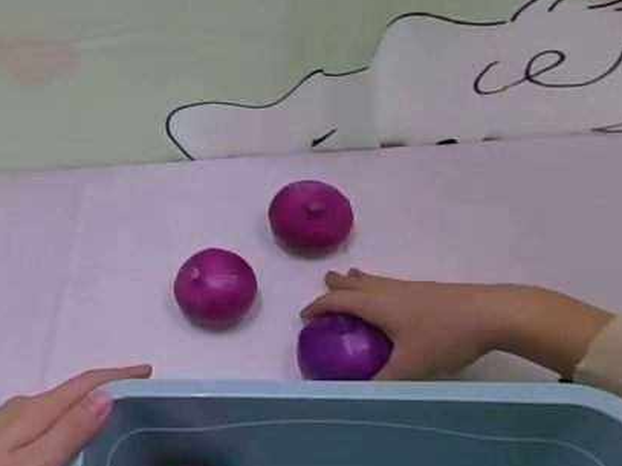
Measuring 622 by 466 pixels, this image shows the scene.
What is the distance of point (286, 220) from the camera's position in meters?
0.72

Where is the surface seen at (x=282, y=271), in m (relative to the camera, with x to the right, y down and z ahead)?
(-0.027, 0.040, 0.737)

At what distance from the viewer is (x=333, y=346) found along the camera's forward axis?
0.63 m

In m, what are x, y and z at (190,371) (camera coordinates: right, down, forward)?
(-0.103, 0.134, 0.668)

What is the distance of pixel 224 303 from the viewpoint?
0.67 metres

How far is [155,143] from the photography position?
0.80 metres

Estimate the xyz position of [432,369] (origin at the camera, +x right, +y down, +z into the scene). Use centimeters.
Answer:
(7.6, 10.1, 58.9)

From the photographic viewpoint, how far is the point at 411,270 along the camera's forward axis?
761mm

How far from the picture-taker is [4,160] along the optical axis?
816 millimetres

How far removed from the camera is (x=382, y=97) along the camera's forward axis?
2.674 ft

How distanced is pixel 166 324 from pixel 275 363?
10.4 centimetres

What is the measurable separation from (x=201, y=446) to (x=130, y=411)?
82mm

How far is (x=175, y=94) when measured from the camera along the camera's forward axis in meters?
0.74

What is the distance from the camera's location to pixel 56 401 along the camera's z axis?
0.46 meters

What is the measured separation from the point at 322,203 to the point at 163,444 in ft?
0.93
